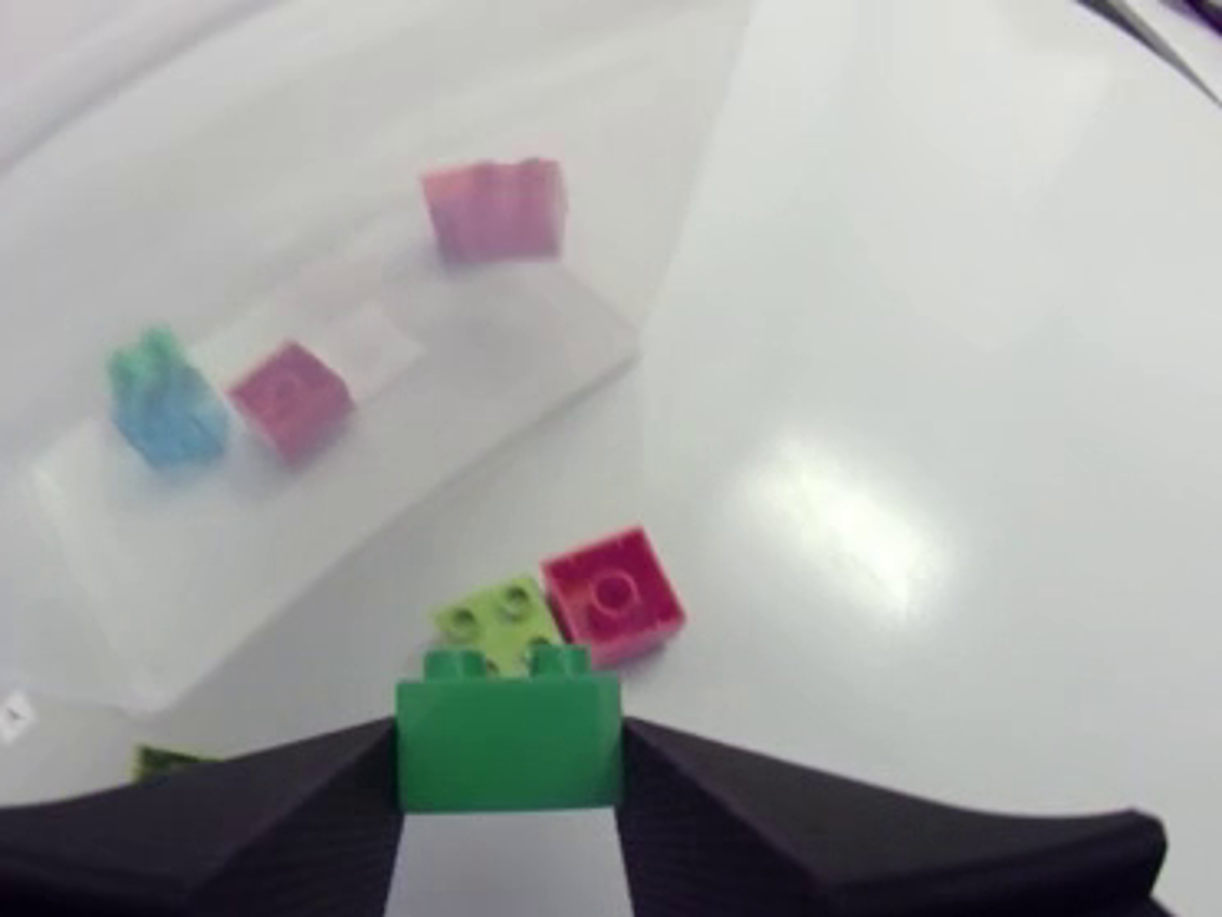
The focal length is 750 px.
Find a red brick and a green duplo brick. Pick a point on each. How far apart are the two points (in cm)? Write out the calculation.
Red brick: at (609, 593), depth ≈ 21.3 cm
Green duplo brick: at (510, 724), depth ≈ 9.8 cm
Offset in the image plane ≈ 3.0 cm
Depth offset = 21.3 - 9.8 = 11.5 cm
Total distance = √(offset in the image plane² + depth offset²) = √(3.0² + 11.5²) = 11.9 cm
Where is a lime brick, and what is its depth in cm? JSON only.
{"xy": [487, 616], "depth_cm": 21.0}
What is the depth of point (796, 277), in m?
0.282
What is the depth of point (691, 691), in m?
0.216
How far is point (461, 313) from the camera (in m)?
0.283
